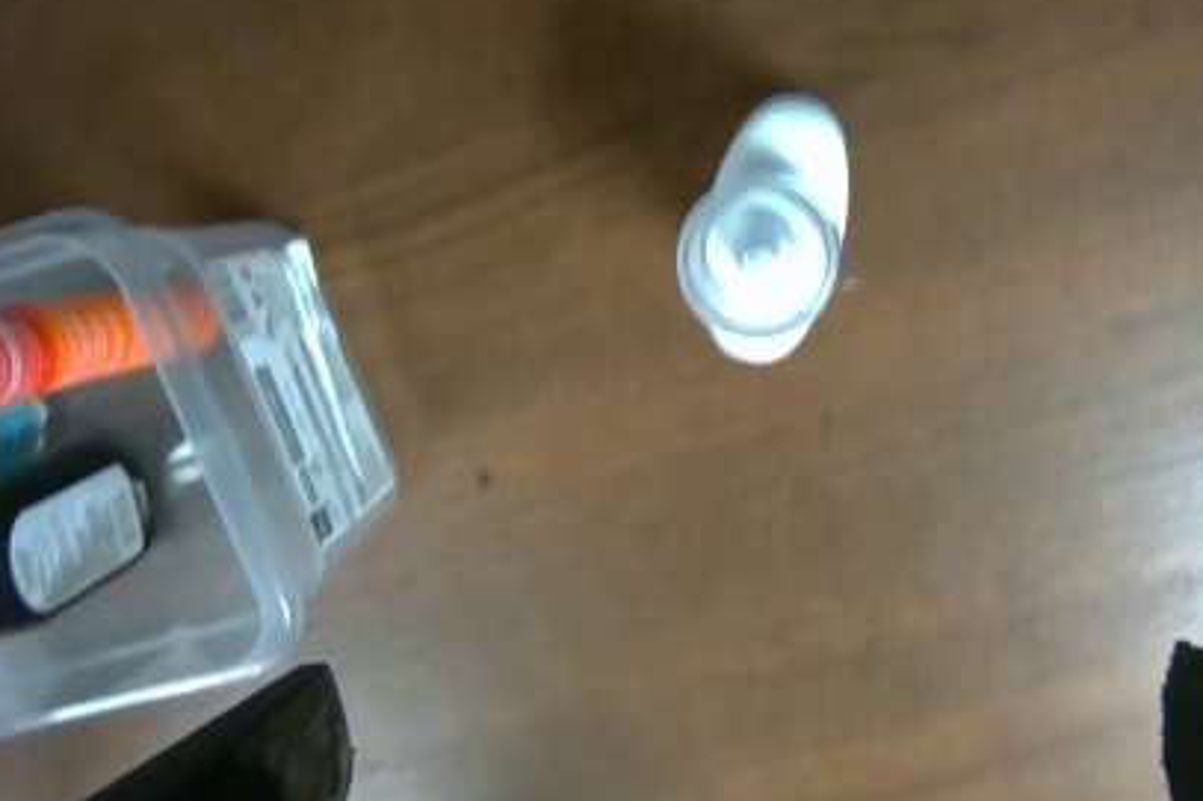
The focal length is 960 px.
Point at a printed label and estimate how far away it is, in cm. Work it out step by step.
Pixel: (78, 536)
Opposite edges: (12, 574), (141, 509)
Span in pixels = sqrt((141 - 12)^2 + (574 - 509)^2) = 144 px
Physical span ≈ 5.2 cm
Distance = focal length * physical span / span in pixels = 960 * 5.2 / 144 = 34.7 cm
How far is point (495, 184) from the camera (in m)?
0.32
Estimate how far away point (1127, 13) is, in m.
0.29
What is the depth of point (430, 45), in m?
0.32
